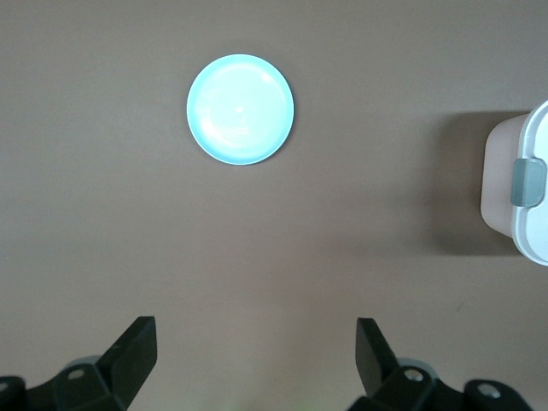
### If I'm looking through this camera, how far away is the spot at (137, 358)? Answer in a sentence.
The distance from the camera to the spot at (137, 358) is 13.1 centimeters.

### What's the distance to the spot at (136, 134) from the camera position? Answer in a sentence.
The spot at (136, 134) sits 61.4 centimeters from the camera.

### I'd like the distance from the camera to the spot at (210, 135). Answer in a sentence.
In camera coordinates, the spot at (210, 135) has a depth of 59.9 centimeters.

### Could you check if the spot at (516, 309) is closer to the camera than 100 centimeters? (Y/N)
Y.

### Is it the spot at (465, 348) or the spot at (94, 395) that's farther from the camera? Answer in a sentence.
Depth comparison of the spot at (465, 348) and the spot at (94, 395): the farther is the spot at (465, 348).

